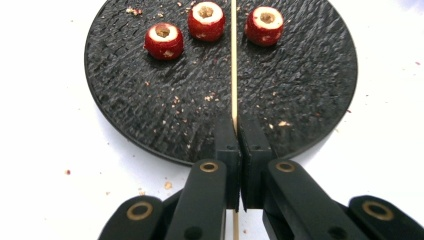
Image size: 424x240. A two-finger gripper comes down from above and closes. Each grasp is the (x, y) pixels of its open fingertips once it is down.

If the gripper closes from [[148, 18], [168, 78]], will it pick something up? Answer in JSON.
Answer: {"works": true}

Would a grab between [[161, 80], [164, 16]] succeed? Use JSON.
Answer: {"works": true}

